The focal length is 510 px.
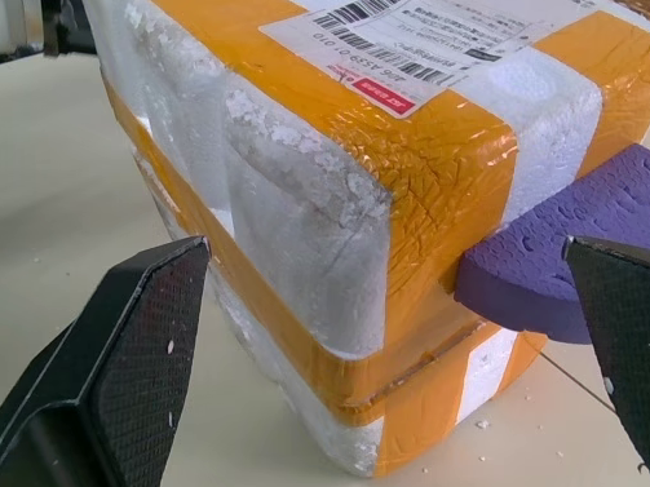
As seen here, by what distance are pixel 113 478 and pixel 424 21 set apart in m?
0.141

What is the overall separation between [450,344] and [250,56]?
0.127 m

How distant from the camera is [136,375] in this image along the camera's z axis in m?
0.068

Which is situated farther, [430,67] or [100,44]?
[100,44]

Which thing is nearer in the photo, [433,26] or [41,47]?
[433,26]

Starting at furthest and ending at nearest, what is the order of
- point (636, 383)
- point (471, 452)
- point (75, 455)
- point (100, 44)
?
point (471, 452) → point (100, 44) → point (636, 383) → point (75, 455)

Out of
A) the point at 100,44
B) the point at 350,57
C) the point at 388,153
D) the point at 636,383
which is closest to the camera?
the point at 636,383

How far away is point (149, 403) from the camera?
0.072 meters

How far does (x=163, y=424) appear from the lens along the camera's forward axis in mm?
77

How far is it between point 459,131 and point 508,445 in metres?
0.228

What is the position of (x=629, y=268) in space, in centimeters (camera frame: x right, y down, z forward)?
(4.9, 0.4, 8.4)

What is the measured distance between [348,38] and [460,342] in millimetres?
126

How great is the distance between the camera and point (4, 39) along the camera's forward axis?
243 millimetres

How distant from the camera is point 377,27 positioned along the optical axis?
14.8 centimetres

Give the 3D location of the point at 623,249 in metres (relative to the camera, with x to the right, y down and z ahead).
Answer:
(0.052, 0.001, 0.090)

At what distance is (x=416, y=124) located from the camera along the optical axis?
115 millimetres

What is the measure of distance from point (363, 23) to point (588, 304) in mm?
100

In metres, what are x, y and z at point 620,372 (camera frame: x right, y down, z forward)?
(0.049, 0.021, 0.086)

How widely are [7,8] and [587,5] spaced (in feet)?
0.823

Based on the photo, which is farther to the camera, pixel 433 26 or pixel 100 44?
pixel 100 44

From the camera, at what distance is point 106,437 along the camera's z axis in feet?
0.199

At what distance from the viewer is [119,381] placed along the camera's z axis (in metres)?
0.064

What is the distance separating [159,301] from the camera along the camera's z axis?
0.252 feet
